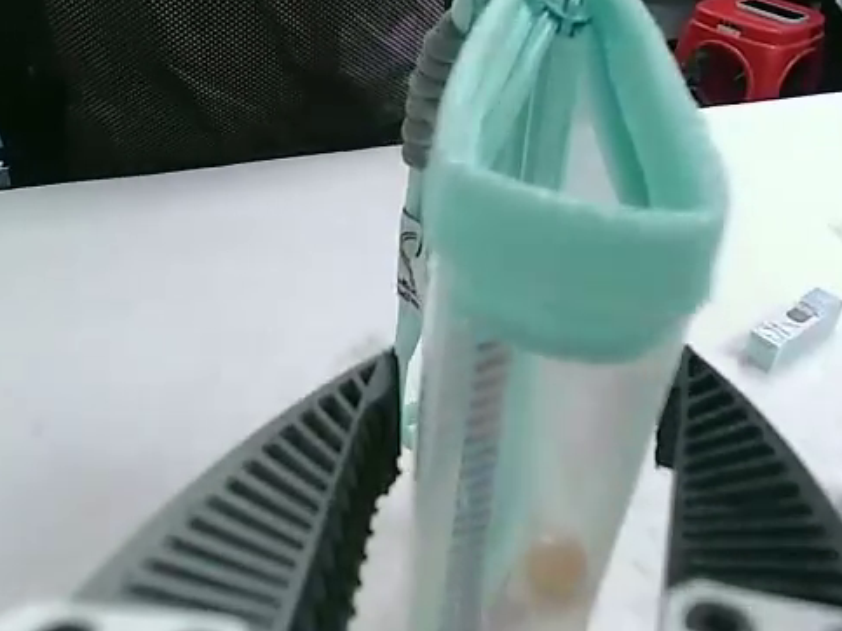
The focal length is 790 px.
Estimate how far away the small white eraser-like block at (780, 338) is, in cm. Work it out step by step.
Physical size: about 4.5 cm
Edge pixels: (748, 362), (837, 297)
Size in pixels = sqrt((837 - 748)^2 + (362 - 297)^2) = 110 px
Depth = focal length * physical size / size in pixels = 790 * 4.5 / 110 = 32.3 cm
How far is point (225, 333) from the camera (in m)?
0.292
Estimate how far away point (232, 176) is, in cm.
35.6
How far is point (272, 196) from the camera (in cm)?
34.9
